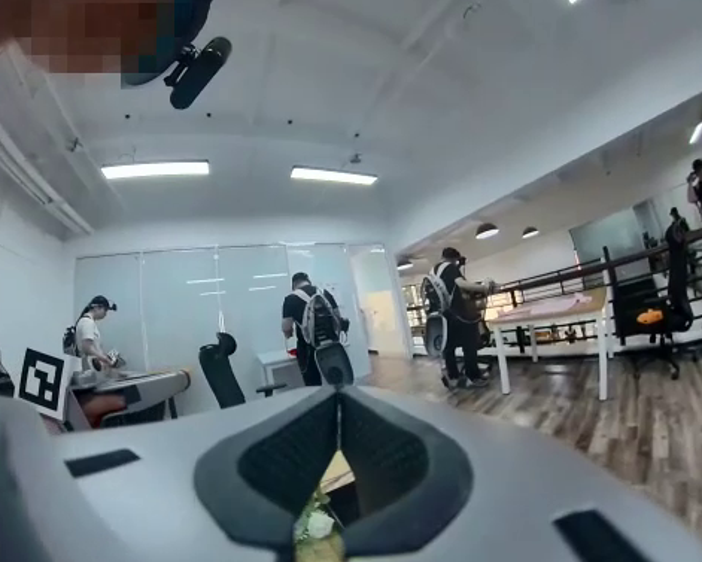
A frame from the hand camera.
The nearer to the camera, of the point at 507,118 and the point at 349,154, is the point at 507,118.
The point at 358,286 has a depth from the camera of 4.01 meters.
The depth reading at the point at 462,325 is 2.26 meters.
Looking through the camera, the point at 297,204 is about 3.63 meters away.
